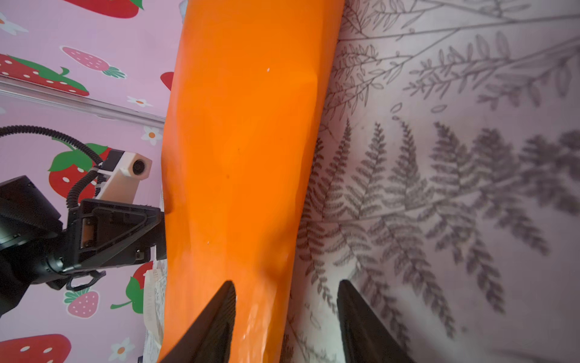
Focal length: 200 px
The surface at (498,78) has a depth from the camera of 69 millimeters.
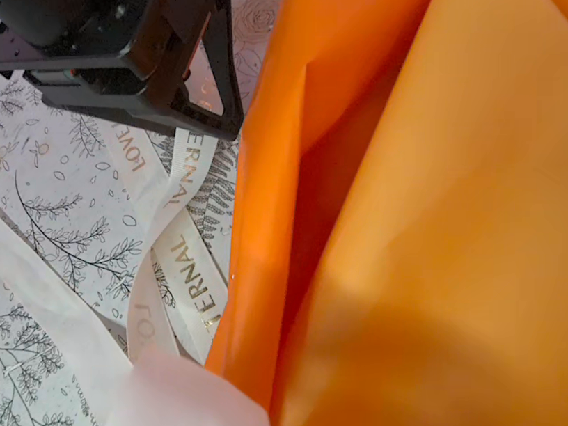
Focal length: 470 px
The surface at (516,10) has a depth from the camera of 146 millimeters.
